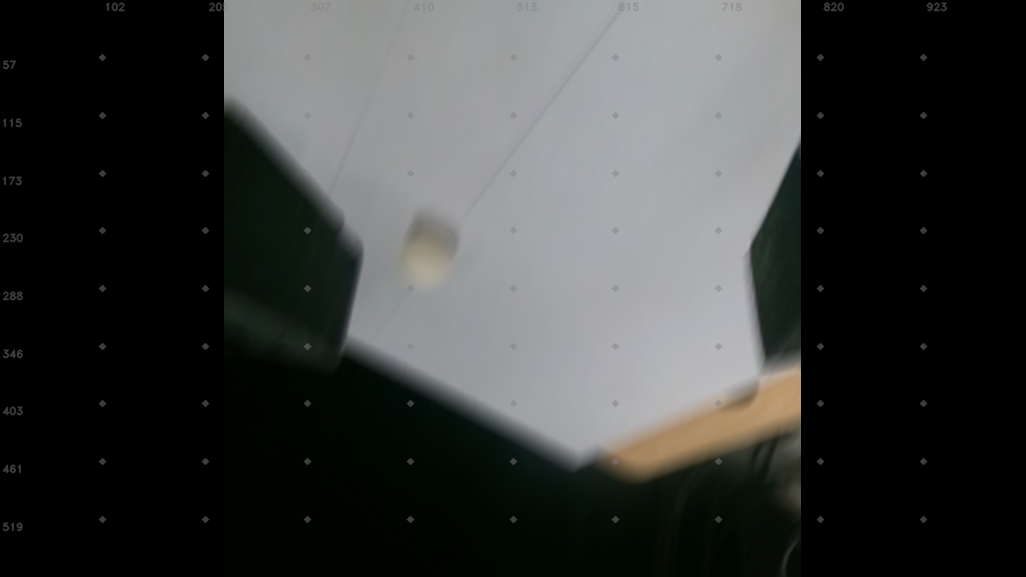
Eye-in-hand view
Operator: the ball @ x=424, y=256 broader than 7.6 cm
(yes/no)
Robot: No
